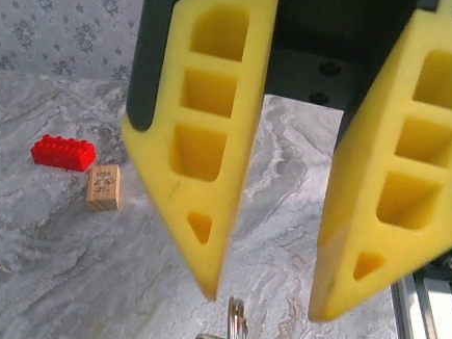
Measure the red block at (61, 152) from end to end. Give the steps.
Real size ≈ 7.0 cm
Edges: (32, 148), (95, 158)
Size in the image = sqrt((95 - 32)^2 + (158 - 148)^2) = 64 px
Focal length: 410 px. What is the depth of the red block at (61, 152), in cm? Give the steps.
Depth = focal length * real size / size in the image = 410 * 7.0 / 64 = 44.8 cm
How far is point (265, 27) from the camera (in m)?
0.078
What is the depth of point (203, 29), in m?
0.081
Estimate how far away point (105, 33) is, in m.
0.686
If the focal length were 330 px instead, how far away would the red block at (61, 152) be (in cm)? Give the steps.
Depth = focal length * real size / size in the image = 330 * 7.0 / 64 = 36.1 cm
